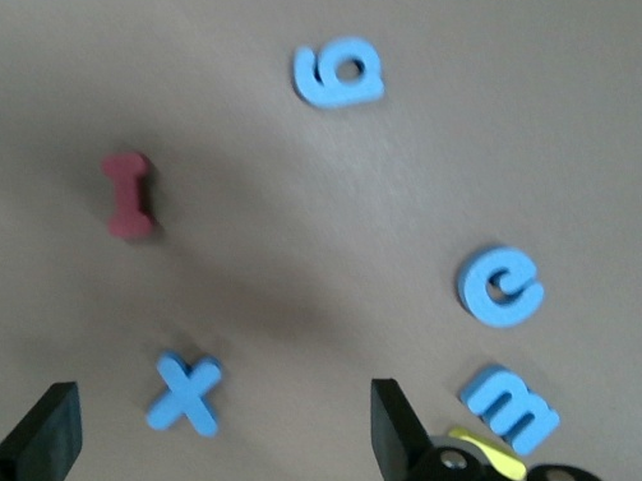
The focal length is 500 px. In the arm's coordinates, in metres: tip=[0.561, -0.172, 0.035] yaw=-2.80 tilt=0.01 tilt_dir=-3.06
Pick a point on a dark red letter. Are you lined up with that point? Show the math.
Dark red letter: at (128, 194)
Spot straight below the gripper: (231, 338)
Error right in the image ≈ -0.038 m
Error up in the image ≈ 0.062 m
Image right, in the arm's axes = (cos(yaw), sin(yaw)) = (cos(-2.80), sin(-2.80)) = (-0.942, -0.335)
Image up, in the arm's axes = (-sin(yaw), cos(yaw)) = (0.335, -0.942)
Move = error right × image right + error up × image up = -0.038 × (-0.942, -0.335) + 0.062 × (0.335, -0.942) = (0.057, -0.046) m
New position = tip + move = (0.561, -0.172) + (0.057, -0.046) = (0.618, -0.218) m
Distance to move = √(0.057² + (-0.046)²) = 0.073 m
Lined up (within 0.02 m)? 0.073 ≥ 0.02, so no
